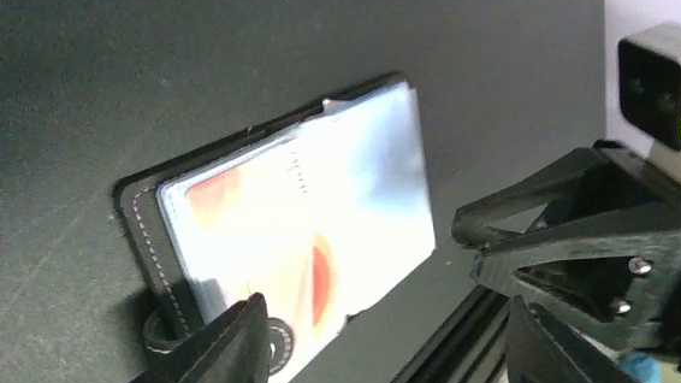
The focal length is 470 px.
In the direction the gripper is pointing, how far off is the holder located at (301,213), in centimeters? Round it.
9cm

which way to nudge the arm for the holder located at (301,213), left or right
left

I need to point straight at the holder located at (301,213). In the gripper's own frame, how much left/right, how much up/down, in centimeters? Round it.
left: 4cm, down: 3cm

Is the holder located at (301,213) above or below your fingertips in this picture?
above

